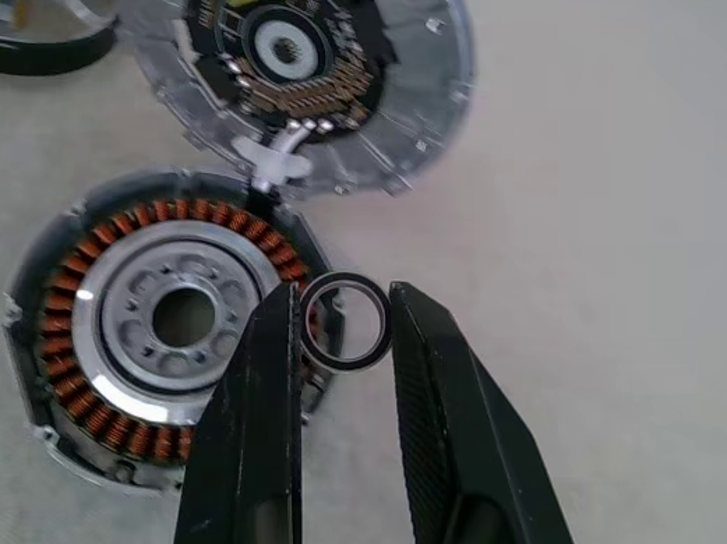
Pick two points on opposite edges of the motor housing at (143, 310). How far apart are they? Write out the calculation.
Physical size ≈ 7.9 cm
Opposite edges: (48, 447), (235, 179)
Size in the image = sqrt((235 - 48)^2 + (447 - 179)^2) = 327 px
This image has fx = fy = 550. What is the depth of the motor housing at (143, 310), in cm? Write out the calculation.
Depth = focal length * physical size / size in the image = 550 * 7.9 / 327 = 13.3 cm
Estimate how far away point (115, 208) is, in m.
0.150
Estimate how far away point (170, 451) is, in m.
0.124
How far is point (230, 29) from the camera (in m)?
0.124
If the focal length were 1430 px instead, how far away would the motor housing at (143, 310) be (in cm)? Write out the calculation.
Depth = focal length * physical size / size in the image = 1430 * 7.9 / 327 = 34.5 cm
